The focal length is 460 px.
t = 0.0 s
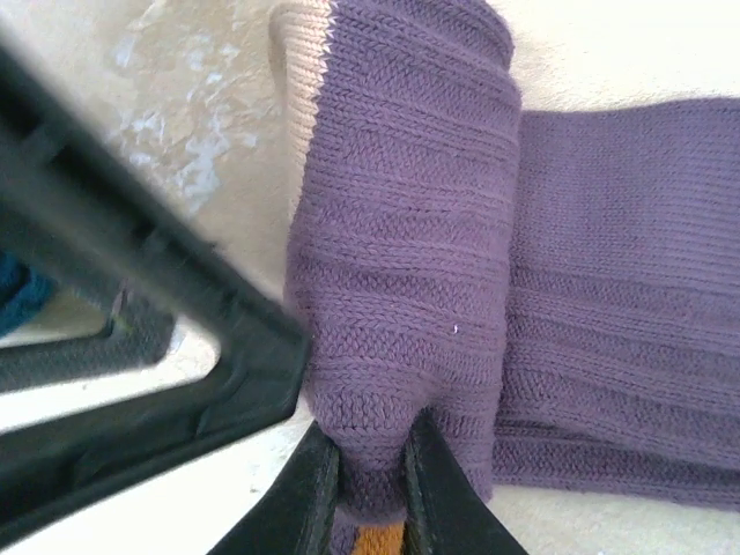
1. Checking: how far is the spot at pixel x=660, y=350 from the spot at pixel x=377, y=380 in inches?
In the real scene, the spot at pixel x=660, y=350 and the spot at pixel x=377, y=380 are separated by 2.8 inches, point to point.
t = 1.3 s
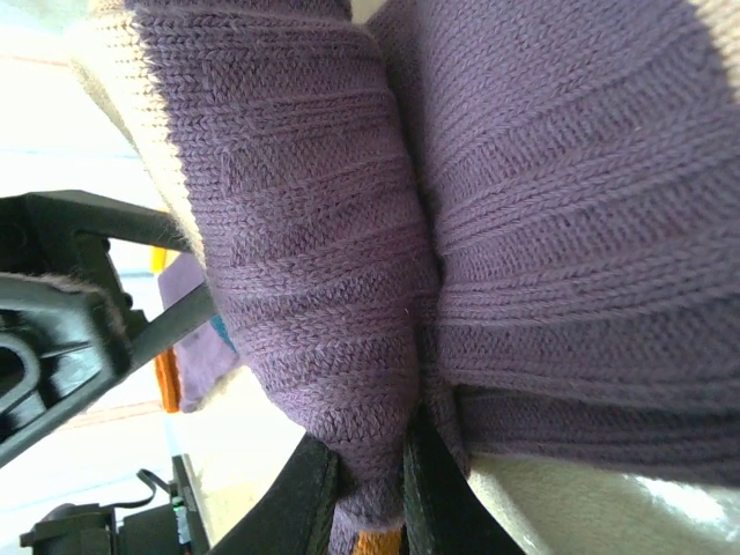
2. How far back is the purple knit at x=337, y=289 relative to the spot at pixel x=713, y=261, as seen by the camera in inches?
Compared with the spot at pixel x=713, y=261, the purple knit at x=337, y=289 is farther from the lens by 0.9 inches.
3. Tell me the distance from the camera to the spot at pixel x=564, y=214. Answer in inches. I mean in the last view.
The scene depth at the spot at pixel x=564, y=214 is 2.5 inches.
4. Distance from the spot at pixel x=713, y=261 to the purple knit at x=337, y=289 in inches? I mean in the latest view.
As the crow flies, the purple knit at x=337, y=289 to the spot at pixel x=713, y=261 is 2.0 inches.
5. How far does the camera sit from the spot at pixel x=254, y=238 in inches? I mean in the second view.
Looking through the camera, the spot at pixel x=254, y=238 is about 2.8 inches away.
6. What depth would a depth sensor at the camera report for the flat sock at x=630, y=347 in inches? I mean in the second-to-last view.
Relative to the camera, the flat sock at x=630, y=347 sits at a depth of 4.1 inches.
